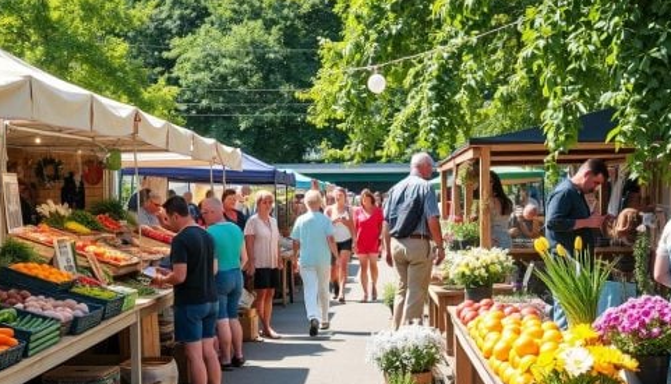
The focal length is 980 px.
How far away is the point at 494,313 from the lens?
17.4 feet

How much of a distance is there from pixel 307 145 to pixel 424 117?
39.8m

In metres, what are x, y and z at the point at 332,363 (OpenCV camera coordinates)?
(-0.03, 1.93, 11.01)

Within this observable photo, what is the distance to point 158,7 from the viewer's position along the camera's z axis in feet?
180

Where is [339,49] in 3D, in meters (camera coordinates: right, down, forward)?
(0.06, -2.25, 15.63)

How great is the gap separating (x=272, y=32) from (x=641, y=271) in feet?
131

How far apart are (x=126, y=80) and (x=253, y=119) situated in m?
23.1

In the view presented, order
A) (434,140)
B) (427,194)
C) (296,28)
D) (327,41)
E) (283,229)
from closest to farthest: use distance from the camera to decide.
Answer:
(427,194) → (434,140) → (327,41) → (283,229) → (296,28)

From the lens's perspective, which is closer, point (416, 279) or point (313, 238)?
point (416, 279)

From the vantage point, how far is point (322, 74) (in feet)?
52.3

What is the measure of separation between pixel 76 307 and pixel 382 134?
10168 millimetres

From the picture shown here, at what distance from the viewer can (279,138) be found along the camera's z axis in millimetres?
51885

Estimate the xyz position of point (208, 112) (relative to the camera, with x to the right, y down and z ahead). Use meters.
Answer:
(-6.32, -3.95, 48.95)

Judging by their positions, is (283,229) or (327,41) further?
(283,229)

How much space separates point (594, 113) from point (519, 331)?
6.57 meters

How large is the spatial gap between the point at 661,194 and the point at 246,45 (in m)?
36.8

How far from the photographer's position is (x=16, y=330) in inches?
225

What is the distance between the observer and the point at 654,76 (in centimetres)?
857

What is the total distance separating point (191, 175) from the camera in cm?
2135

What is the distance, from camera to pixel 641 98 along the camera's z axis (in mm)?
8533

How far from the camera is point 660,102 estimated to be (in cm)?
846

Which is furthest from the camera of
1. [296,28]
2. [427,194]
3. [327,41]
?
[296,28]
